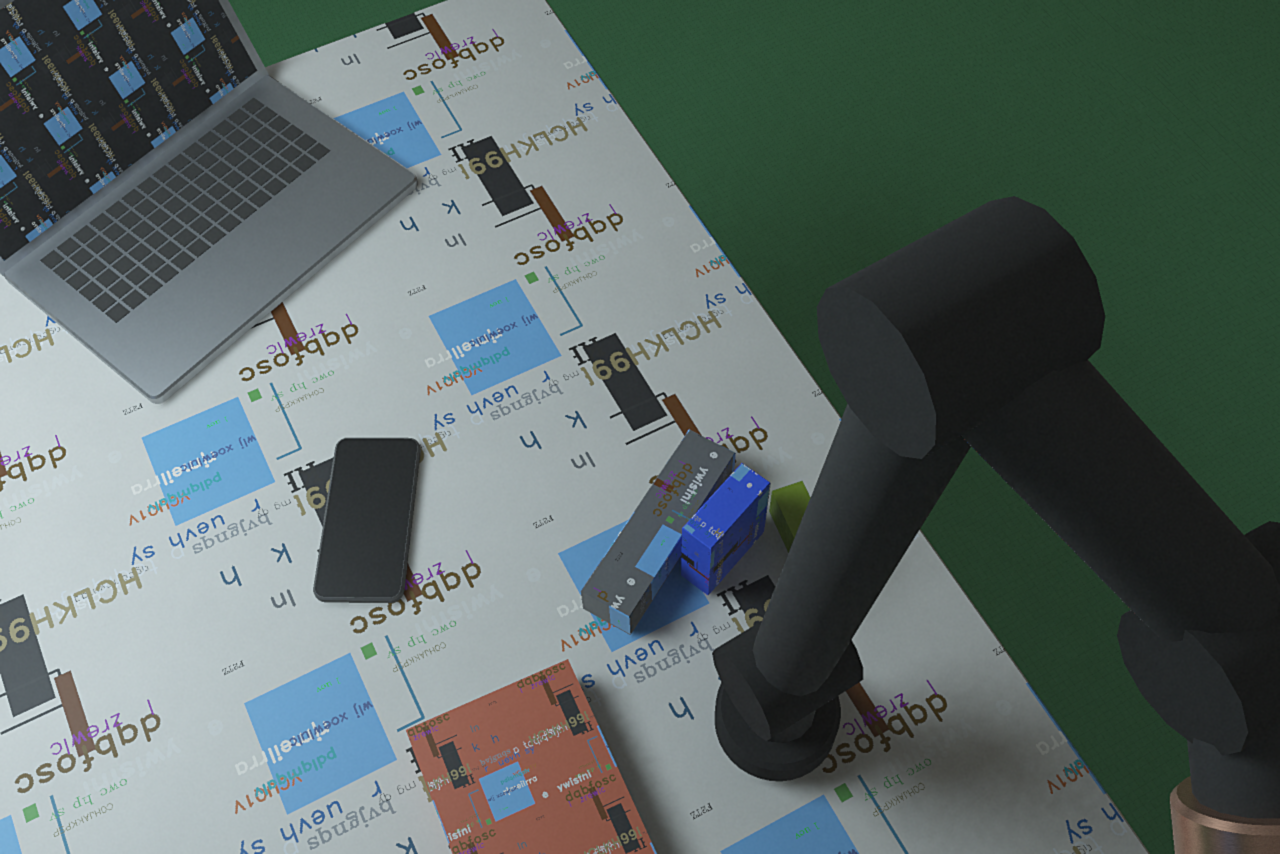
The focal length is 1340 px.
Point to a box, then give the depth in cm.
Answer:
(724, 528), 100.2 cm

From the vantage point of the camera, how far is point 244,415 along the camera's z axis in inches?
45.75

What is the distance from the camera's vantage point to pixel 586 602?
104.7 centimetres

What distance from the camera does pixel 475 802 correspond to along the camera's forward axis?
0.96 meters

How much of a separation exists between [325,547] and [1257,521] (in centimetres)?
153.6

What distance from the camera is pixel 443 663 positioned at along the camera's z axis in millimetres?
1043

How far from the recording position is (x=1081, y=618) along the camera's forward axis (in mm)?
1971

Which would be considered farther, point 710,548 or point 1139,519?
point 710,548

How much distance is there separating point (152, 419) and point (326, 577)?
231 mm

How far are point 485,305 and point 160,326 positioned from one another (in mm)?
290

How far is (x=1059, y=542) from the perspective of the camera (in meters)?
2.03

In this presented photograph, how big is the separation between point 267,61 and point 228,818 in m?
1.93

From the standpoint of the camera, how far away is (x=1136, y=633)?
22.62 inches

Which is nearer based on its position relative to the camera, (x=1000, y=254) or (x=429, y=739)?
(x=1000, y=254)

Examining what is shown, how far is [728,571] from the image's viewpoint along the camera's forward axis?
1.07 m

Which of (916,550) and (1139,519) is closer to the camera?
(1139,519)

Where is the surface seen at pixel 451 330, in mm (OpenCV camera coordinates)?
(-169, -87, 1204)

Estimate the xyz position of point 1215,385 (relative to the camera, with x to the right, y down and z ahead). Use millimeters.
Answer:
(933, -67, 2171)
